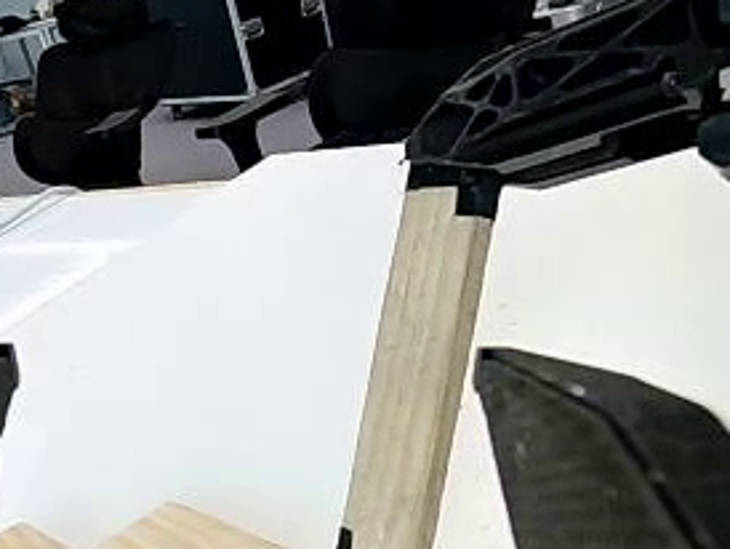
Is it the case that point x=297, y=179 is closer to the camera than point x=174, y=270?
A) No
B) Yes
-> A)
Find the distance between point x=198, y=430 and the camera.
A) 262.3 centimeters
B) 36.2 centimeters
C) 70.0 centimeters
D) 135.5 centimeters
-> B)
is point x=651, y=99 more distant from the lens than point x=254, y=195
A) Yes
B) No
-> B)
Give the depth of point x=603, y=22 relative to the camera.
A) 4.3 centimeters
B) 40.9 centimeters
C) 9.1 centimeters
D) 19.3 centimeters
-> D)
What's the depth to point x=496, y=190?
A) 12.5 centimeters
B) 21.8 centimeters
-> B)
